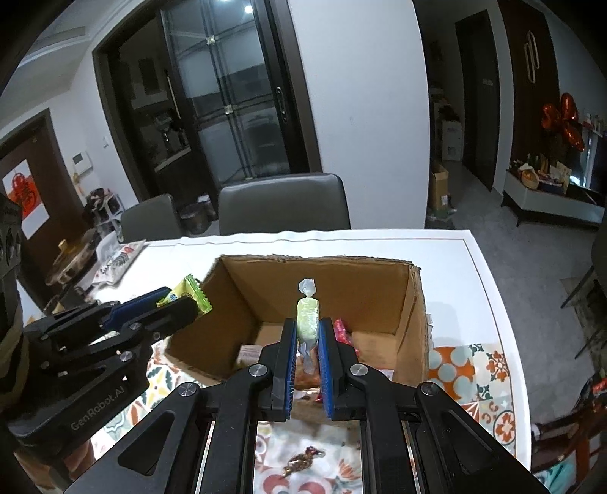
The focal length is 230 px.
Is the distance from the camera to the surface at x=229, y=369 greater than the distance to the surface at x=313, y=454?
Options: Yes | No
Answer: Yes
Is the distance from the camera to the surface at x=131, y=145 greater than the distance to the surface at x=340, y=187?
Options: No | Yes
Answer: Yes
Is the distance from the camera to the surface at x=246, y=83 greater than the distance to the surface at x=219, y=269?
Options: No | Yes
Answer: Yes
